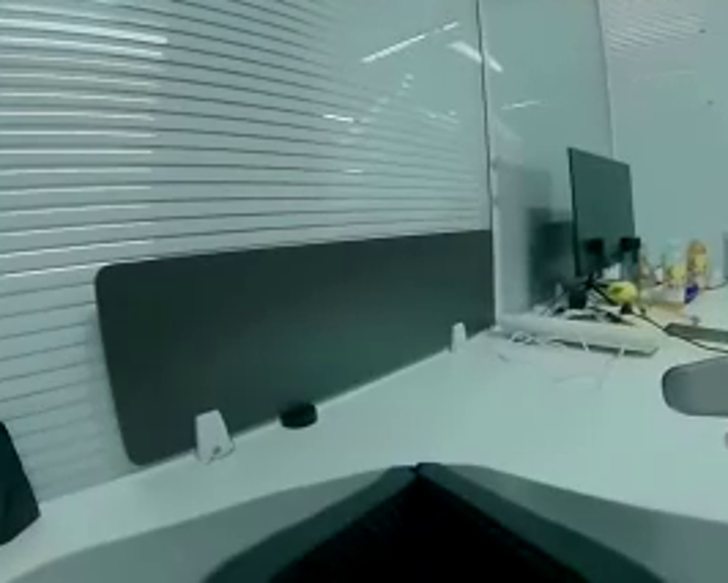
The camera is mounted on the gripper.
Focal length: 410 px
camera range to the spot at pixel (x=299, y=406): 60.0 cm.
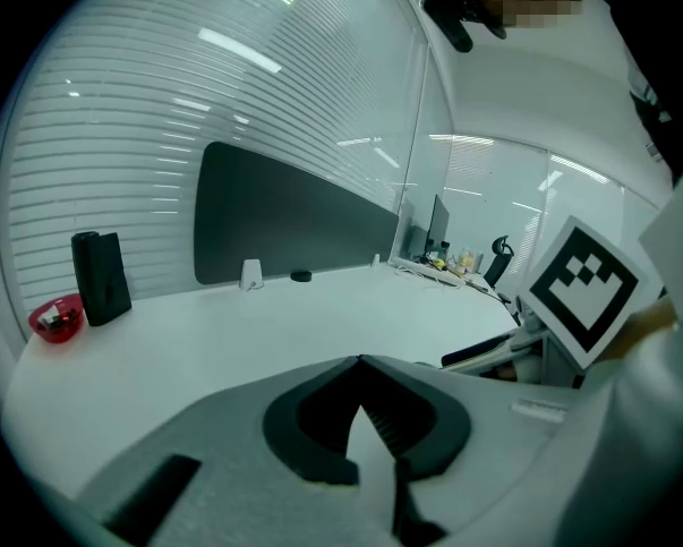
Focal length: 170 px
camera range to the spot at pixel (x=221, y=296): 27.2 cm.
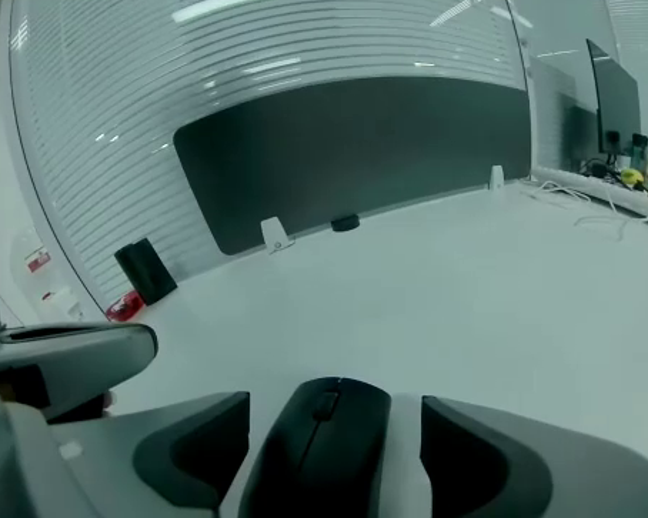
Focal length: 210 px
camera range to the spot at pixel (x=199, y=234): 40.2 cm.
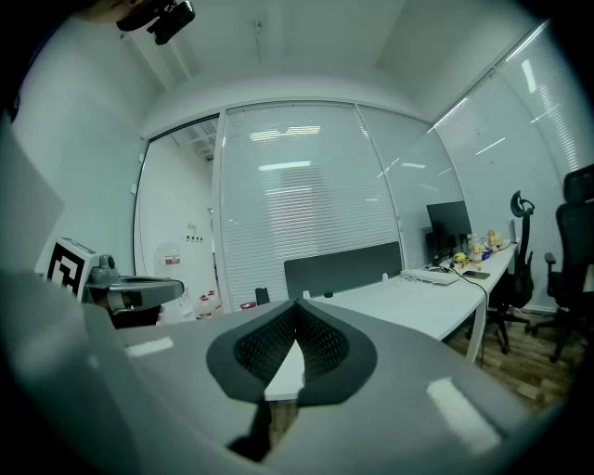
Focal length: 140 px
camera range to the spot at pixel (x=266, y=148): 94.1 cm.
